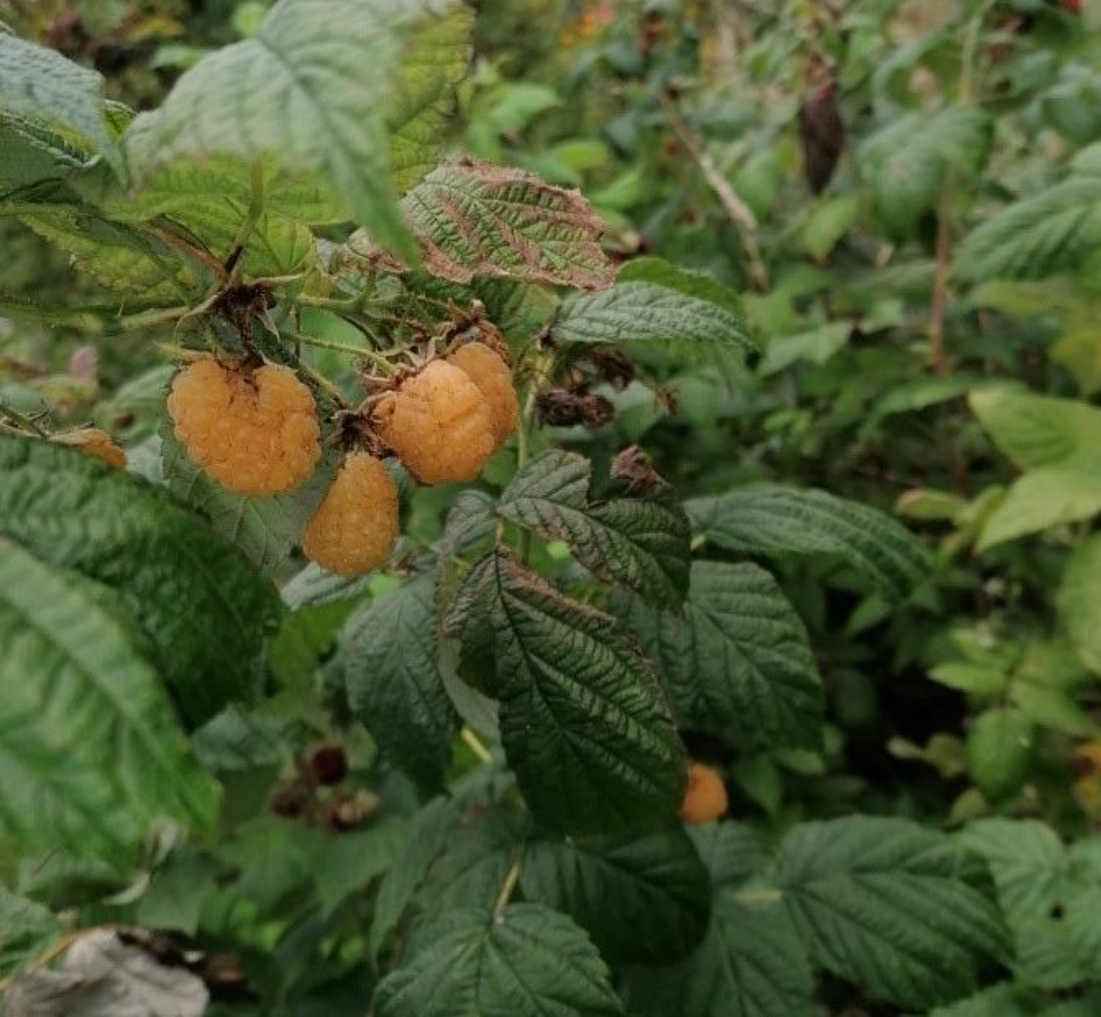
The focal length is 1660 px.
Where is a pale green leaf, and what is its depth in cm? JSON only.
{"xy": [814, 532], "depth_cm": 30.2}
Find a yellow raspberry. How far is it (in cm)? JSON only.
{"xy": [246, 425], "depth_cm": 21.2}
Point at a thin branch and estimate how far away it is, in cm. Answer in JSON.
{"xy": [721, 191], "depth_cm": 56.4}
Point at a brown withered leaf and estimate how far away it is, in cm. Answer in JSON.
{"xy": [496, 228], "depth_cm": 23.2}
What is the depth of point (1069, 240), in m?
0.412
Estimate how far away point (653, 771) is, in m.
0.251
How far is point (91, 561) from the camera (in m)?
0.185
